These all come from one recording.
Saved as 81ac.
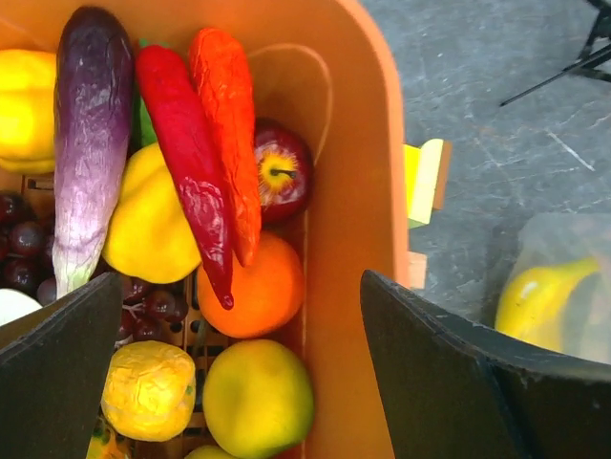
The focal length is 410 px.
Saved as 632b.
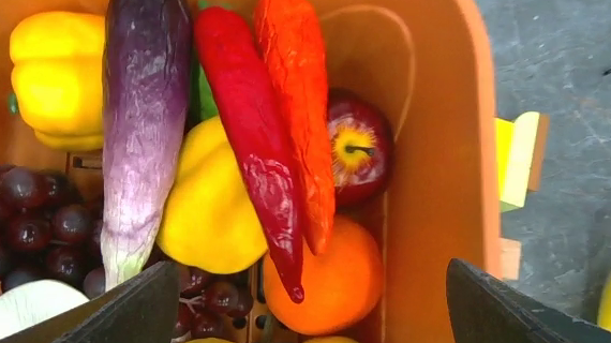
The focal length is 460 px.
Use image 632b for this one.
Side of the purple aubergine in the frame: left.
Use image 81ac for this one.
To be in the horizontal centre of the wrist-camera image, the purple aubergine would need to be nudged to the right.
